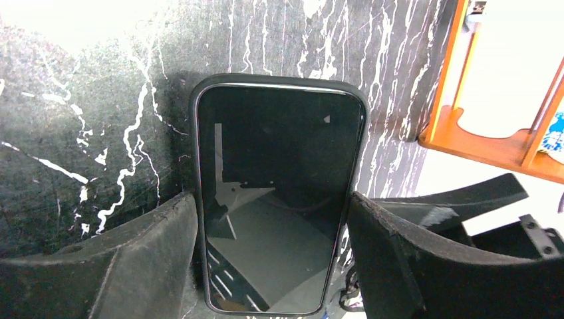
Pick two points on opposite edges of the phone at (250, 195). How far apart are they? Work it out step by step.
Real size ≈ 7.1 cm
Edge pixels: (195, 191), (347, 202)
Size in the image = √((347 − 195)² + (202 − 191)²) = 152 px
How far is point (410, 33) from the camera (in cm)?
32.3
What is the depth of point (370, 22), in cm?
24.0
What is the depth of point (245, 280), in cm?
15.8
